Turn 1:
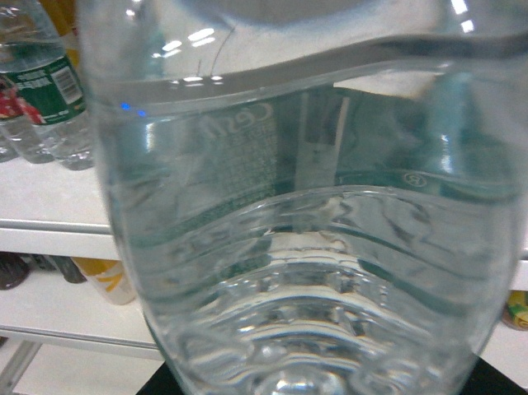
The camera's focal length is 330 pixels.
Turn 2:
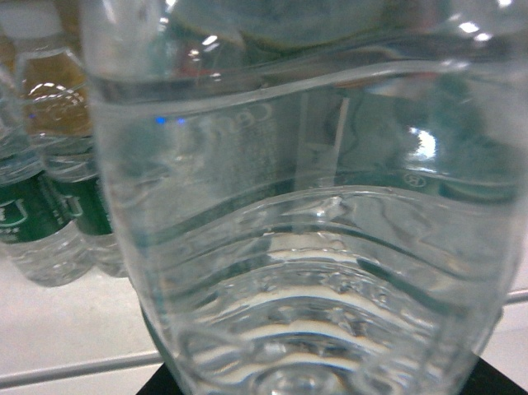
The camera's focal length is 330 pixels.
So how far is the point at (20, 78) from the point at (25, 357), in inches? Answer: 8.3
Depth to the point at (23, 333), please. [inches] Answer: 10.8
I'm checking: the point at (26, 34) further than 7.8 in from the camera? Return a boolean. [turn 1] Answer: true
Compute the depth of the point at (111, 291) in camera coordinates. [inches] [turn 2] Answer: 12.1
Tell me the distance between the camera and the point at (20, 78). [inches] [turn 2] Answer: 8.3
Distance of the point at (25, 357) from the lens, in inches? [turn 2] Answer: 10.2
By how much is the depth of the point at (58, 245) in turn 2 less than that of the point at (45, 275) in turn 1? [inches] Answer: 15.1
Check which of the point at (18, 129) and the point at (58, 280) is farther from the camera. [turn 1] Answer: point at (58, 280)
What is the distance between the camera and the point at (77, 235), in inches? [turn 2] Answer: 11.3
